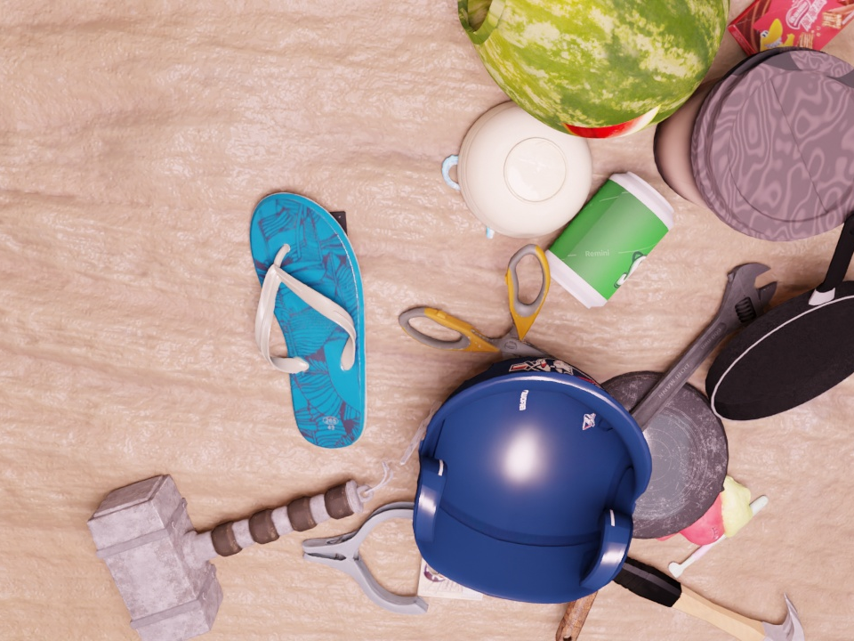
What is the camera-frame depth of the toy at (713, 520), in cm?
100.8
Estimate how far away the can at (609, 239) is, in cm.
89.5
